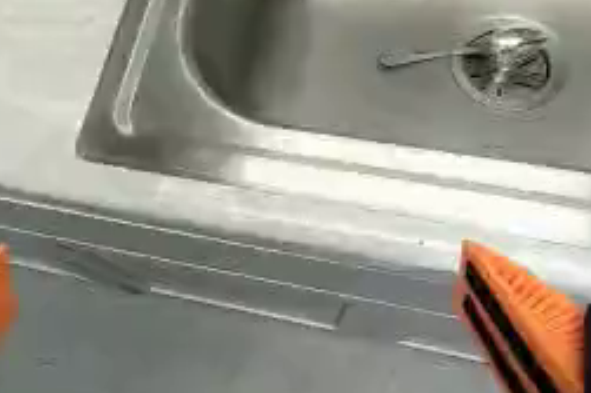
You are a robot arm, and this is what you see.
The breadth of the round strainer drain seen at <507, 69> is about 10 cm.
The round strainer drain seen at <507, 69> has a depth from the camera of 58 cm.
